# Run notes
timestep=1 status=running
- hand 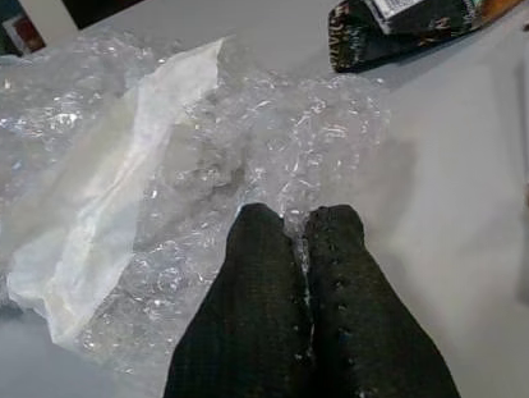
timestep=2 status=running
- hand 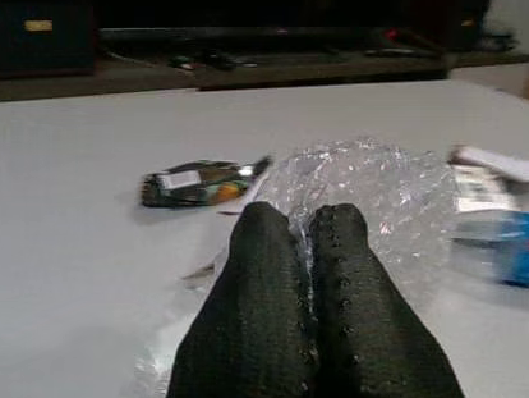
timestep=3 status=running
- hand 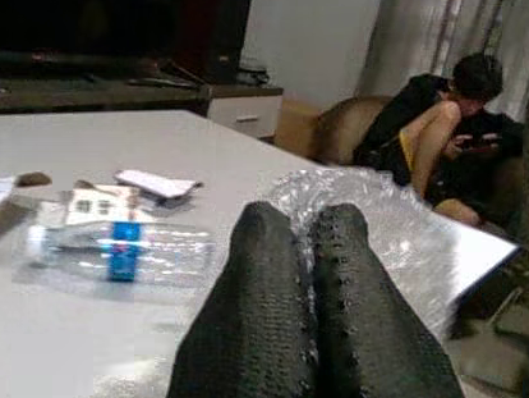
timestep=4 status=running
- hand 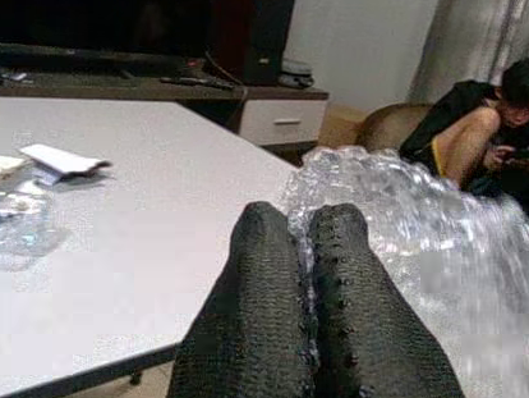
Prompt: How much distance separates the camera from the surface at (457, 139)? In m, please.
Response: 1.559

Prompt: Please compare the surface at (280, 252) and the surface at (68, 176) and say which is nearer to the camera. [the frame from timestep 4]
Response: surface at (280, 252)

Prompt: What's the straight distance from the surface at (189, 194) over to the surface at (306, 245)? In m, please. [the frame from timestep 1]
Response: 0.048

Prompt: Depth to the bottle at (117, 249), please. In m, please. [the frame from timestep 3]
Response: 0.421

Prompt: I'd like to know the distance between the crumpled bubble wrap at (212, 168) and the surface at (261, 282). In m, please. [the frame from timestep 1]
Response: 0.065

